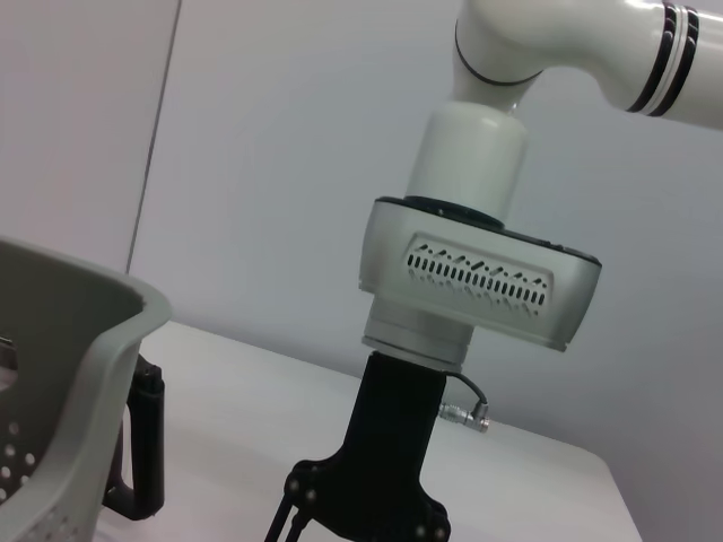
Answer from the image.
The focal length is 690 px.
**Question:** In this image, is the spot at pixel (x=420, y=43) over 100 cm away from the camera? (Y/N)
**Answer:** N

**Question:** What's the as-the-crow-flies distance from the spot at pixel (x=202, y=307) to the spot at pixel (x=277, y=177)? In cm, please.
**Answer:** Estimated: 18.3 cm.

**Question:** how far the spot at pixel (x=508, y=361) from the spot at pixel (x=669, y=174)
In cm, please.
**Answer:** 26.9 cm

**Question:** How far is the spot at pixel (x=420, y=43) located from the spot at pixel (x=347, y=337)? In cm, please.
**Answer:** Roughly 34.3 cm.

